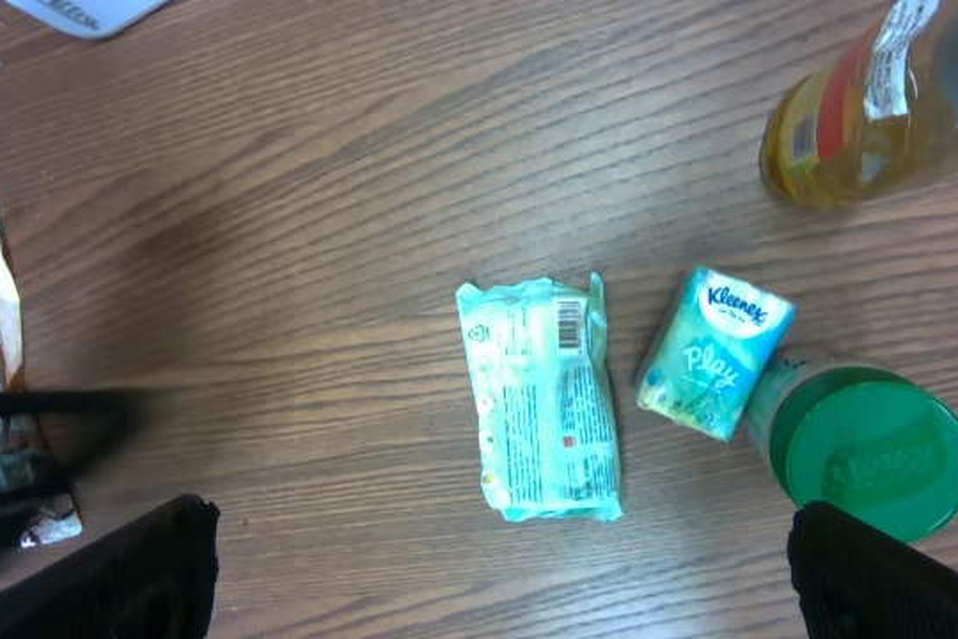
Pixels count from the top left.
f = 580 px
To be in line with the yellow bottle @ (937, 86), the fingertips should slide 108 millimetres to the right.
To be in line with the green packet @ (534, 322), the fingertips should slide 8 millimetres to the right.
To be in line with the green-lidded jar @ (863, 442), the fingertips should slide 129 millimetres to the right.
Depth-wise, along the approach, the green packet @ (534, 322) lies in front of the fingers by 193 millimetres.
The TCP, moving up or down in the tool frame to center on the yellow bottle @ (937, 86), needs to go 64 millimetres up.
